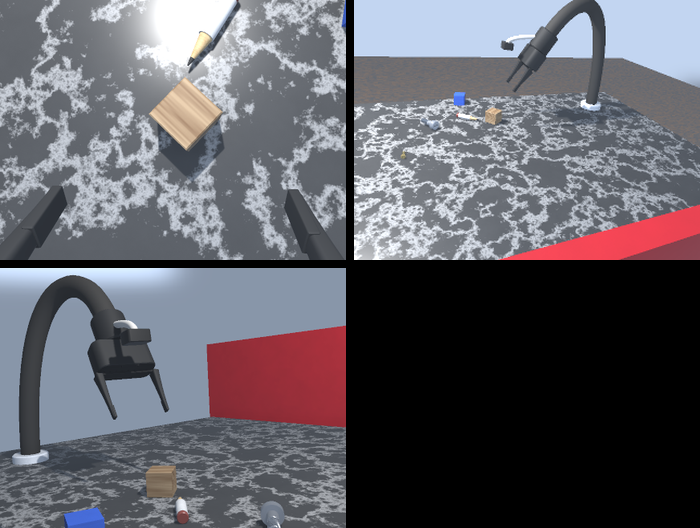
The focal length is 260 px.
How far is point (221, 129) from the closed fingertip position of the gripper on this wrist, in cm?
14.8

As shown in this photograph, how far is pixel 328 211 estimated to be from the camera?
24.1 centimetres

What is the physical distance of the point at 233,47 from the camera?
267mm

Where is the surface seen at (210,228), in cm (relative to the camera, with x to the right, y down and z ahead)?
(3.6, 9.5, 25.2)

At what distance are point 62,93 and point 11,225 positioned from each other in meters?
0.140

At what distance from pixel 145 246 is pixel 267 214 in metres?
0.121

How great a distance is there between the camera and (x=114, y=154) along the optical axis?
269 mm

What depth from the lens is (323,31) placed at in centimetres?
25.8

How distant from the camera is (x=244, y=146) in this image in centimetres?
25.6

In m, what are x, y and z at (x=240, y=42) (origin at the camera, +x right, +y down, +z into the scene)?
(0.069, -0.090, 0.267)

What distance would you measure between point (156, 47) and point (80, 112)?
103 millimetres

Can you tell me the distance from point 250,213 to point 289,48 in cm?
17.0

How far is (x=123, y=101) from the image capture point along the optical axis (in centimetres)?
27.4

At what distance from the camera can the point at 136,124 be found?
0.270 m

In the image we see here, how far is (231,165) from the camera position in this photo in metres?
0.255

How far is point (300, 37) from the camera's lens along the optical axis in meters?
0.260

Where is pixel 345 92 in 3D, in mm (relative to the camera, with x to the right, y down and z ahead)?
(171, -37, 250)

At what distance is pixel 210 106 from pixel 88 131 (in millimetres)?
131
